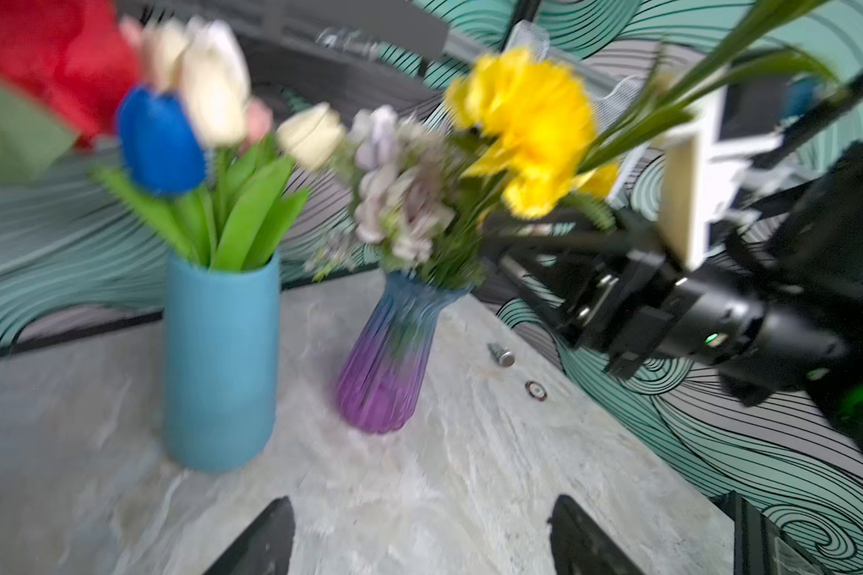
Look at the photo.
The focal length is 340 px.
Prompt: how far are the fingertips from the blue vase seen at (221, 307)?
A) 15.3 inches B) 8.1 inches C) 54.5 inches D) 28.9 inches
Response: B)

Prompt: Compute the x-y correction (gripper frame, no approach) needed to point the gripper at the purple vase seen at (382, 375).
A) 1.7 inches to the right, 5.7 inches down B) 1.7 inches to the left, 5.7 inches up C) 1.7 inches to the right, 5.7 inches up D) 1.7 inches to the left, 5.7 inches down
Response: D)

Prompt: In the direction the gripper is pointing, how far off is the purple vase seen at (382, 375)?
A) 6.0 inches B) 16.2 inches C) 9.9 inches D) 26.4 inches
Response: C)

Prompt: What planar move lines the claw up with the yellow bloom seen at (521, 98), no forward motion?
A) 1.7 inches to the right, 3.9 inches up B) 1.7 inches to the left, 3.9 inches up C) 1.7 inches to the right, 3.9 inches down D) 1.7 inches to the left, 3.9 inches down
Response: A)

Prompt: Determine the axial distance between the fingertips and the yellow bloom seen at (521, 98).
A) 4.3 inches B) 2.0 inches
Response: A)

